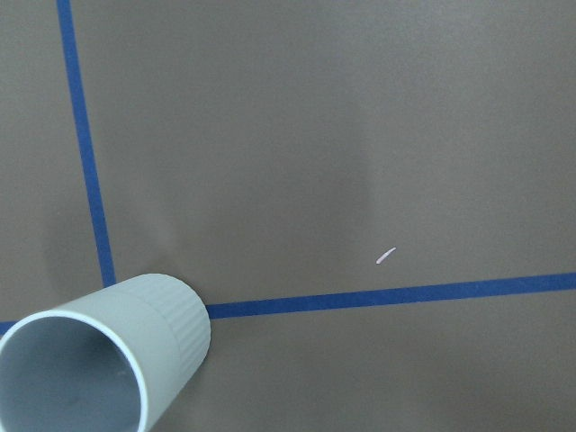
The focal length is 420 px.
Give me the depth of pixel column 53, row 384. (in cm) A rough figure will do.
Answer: The depth is 23 cm.
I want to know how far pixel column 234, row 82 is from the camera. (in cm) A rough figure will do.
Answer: The camera is 27 cm from pixel column 234, row 82.
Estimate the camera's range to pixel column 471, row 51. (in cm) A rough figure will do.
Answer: I'd estimate 24 cm.
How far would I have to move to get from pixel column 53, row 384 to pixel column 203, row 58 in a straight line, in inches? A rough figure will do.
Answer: approx 8 in
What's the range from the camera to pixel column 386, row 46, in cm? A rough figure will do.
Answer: Maybe 25 cm.
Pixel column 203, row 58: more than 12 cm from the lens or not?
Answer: yep
